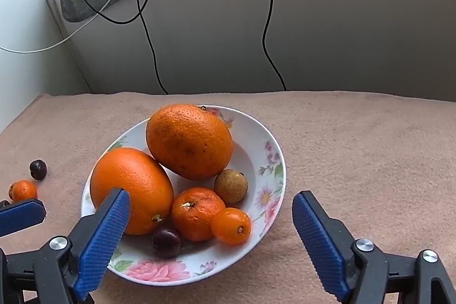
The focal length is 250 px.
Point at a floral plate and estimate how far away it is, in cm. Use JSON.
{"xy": [265, 153], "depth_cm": 20.5}
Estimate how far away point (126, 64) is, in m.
0.530
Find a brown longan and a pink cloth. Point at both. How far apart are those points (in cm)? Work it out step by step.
Brown longan: at (230, 185), depth ≈ 18.8 cm
Pink cloth: at (372, 175), depth ≈ 18.8 cm
Offset across the image ≈ 12.8 cm
Depth offset = 18.8 - 18.8 = 0.0 cm
Distance = √(offset across the image² + depth offset²) = √(12.8² + 0.0²) = 12.8 cm
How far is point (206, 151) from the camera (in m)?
0.184
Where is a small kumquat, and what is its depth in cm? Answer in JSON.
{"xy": [231, 226], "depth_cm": 14.7}
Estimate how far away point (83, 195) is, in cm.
20.9
